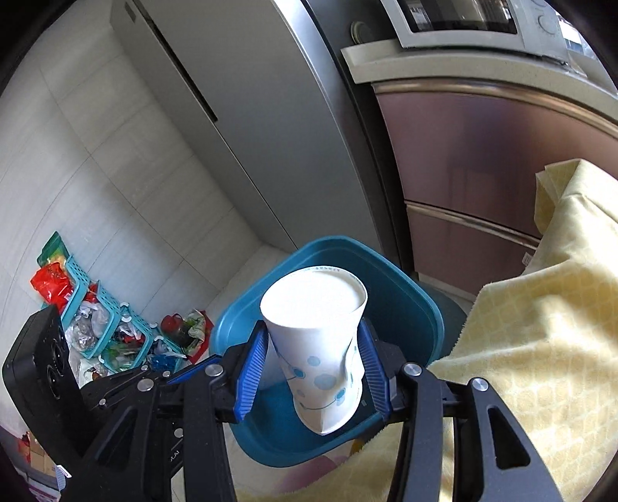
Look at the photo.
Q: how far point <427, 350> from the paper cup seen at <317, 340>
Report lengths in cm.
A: Estimated: 11.5 centimetres.
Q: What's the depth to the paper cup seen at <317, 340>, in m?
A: Its depth is about 0.094 metres.
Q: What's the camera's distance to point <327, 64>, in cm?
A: 33.6 centimetres, roughly.
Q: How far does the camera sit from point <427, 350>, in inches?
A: 6.3 inches or so.
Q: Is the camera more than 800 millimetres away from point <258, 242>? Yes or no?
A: Yes.
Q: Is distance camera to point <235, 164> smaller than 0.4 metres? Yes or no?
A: No.
